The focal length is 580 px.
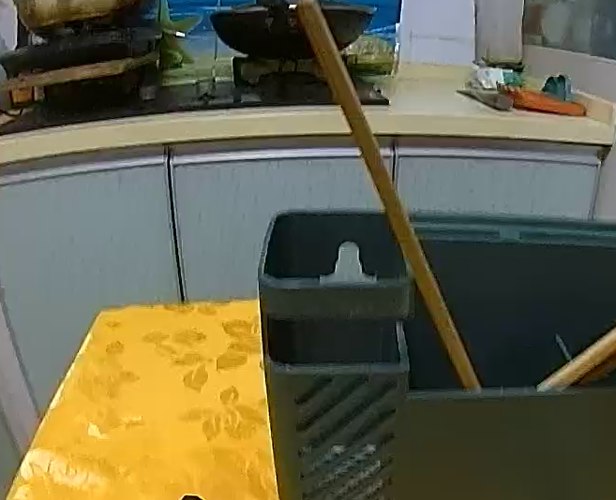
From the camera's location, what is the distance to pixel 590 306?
0.810 feet

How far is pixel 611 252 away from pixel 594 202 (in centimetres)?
83.7

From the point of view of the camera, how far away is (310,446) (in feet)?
0.757

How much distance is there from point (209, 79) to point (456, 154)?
603 millimetres

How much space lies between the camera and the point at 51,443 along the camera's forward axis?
14.15 inches

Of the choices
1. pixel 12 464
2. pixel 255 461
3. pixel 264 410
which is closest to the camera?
pixel 255 461

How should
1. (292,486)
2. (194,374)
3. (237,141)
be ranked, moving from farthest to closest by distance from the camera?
(237,141)
(194,374)
(292,486)

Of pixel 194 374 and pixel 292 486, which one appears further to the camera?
pixel 194 374

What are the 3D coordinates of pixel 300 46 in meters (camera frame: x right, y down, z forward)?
(-0.025, -0.385, 1.046)

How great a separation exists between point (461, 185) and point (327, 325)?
2.607 ft

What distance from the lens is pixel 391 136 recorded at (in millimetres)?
919

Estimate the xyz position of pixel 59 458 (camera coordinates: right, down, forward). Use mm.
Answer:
(-172, 129, 345)

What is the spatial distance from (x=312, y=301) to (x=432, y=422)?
2.88 inches

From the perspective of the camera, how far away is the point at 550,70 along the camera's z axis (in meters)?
1.164

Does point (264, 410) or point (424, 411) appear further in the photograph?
point (264, 410)

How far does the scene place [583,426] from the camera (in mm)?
222

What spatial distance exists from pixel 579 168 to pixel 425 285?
88.0 cm

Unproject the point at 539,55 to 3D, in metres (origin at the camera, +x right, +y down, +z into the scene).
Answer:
(0.511, -0.472, 1.218)

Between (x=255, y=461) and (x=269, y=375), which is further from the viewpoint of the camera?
(x=255, y=461)

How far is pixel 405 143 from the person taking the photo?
92.4 centimetres

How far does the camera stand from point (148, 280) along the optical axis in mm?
989

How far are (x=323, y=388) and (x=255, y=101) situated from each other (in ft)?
2.775

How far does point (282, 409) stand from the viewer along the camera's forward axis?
0.733 feet
